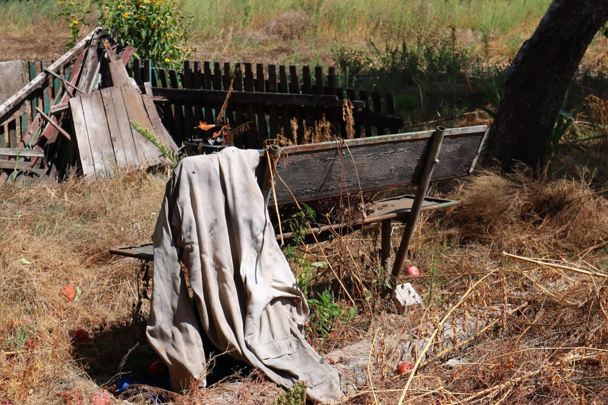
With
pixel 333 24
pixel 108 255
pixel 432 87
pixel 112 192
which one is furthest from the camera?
pixel 333 24

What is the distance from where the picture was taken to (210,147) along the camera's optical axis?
5108 millimetres

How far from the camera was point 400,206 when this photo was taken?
4430mm

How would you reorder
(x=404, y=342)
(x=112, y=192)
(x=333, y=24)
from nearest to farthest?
(x=404, y=342) → (x=112, y=192) → (x=333, y=24)

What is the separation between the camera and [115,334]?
4.02 meters

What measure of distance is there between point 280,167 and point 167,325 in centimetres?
87

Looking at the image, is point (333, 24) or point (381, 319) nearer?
point (381, 319)

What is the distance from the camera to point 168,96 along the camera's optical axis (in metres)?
8.03

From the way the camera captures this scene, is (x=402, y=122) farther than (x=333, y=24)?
No

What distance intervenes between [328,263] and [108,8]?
6149 mm

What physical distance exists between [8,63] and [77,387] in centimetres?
541

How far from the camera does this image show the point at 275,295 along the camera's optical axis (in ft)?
10.8

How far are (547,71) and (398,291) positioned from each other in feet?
10.8

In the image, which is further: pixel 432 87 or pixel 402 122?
pixel 432 87

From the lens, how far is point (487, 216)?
5743mm

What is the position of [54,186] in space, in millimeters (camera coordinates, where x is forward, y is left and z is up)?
(6827, 2283, 146)

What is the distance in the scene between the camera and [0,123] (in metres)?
7.23

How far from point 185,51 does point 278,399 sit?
719cm

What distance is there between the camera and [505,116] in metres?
6.87

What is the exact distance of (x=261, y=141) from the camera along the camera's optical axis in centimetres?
717

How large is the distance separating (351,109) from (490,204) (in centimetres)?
150

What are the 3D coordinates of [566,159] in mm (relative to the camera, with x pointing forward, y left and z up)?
(7328, -2488, 412)

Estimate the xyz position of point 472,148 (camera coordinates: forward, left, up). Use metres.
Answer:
(4.35, -0.95, 0.31)
